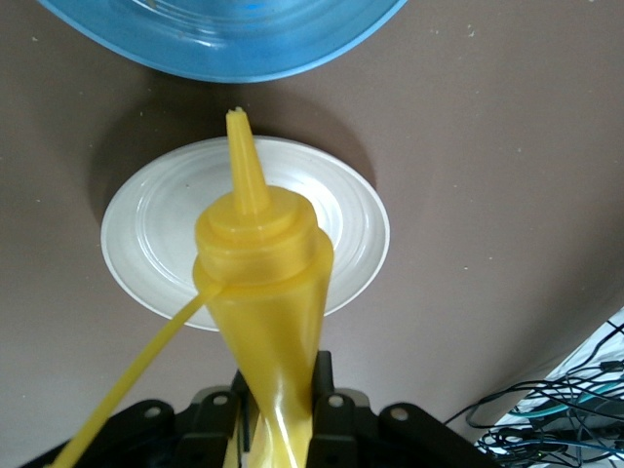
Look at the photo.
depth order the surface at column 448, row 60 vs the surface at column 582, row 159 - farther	The surface at column 582, row 159
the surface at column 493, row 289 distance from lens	40 cm
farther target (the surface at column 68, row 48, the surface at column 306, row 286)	The surface at column 68, row 48
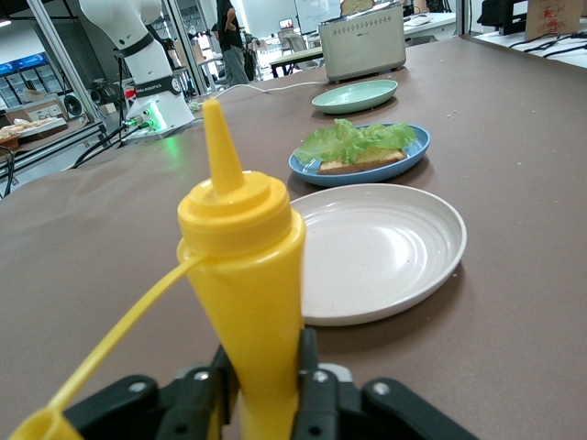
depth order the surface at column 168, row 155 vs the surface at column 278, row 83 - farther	The surface at column 278, row 83
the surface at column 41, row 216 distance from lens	63 cm
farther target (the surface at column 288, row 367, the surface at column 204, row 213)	The surface at column 288, row 367
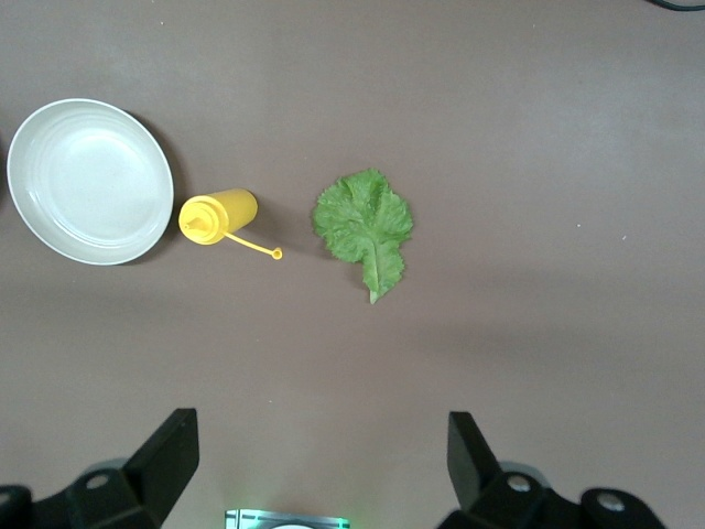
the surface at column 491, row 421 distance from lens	62 cm
